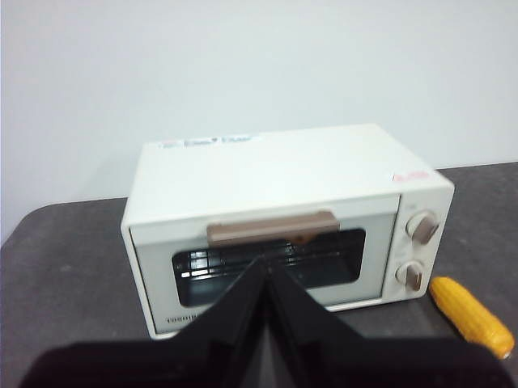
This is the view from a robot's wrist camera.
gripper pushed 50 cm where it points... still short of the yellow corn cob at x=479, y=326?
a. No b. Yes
a. No

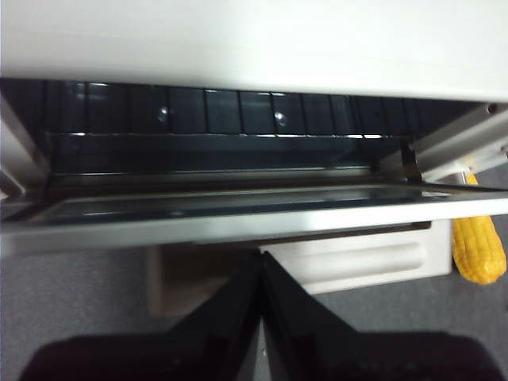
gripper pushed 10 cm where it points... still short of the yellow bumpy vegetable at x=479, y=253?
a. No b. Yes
b. Yes

